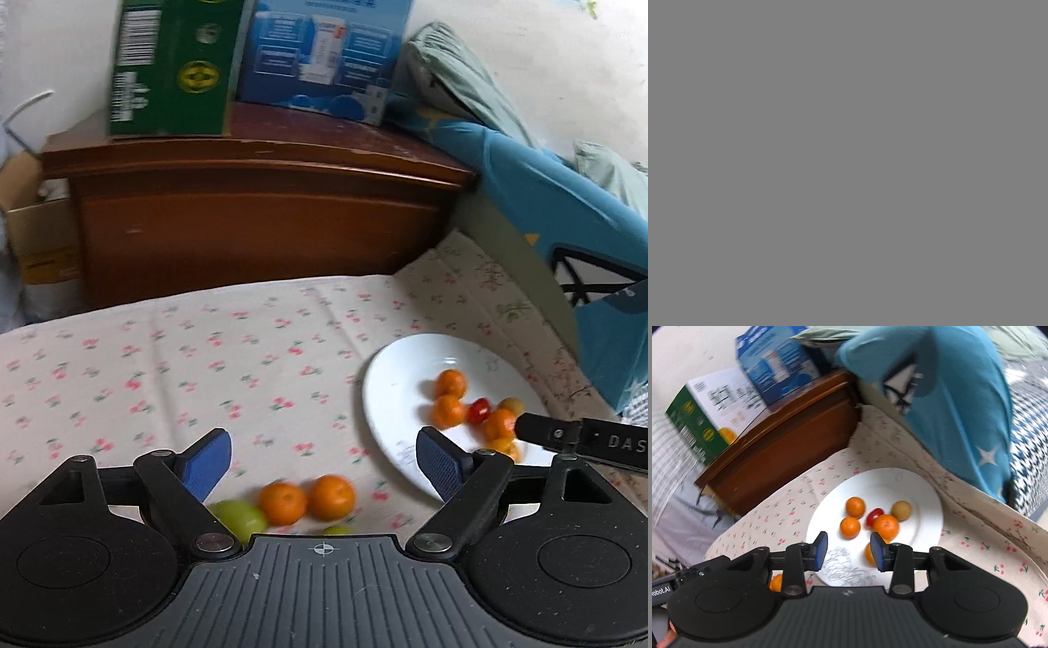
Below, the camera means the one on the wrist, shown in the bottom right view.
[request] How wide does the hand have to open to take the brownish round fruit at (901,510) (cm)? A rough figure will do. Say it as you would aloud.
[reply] three centimetres
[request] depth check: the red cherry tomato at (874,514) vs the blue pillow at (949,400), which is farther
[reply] the red cherry tomato
